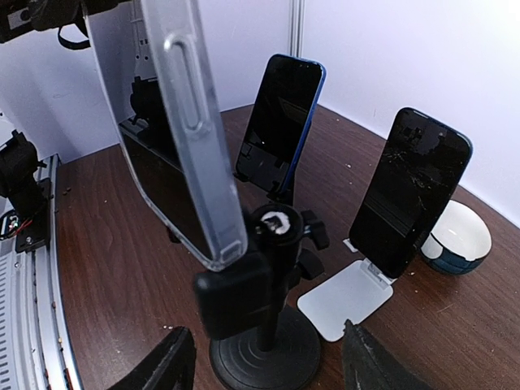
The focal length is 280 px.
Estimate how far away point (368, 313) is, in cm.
27.7
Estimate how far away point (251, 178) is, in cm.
31.3
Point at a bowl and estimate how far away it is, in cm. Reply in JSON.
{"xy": [457, 245], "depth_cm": 33.0}
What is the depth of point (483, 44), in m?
0.355
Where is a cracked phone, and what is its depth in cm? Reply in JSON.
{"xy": [425, 158], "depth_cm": 18.8}
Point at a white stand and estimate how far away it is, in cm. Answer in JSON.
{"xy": [356, 292], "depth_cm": 29.9}
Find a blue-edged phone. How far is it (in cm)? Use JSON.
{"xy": [279, 126], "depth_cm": 28.2}
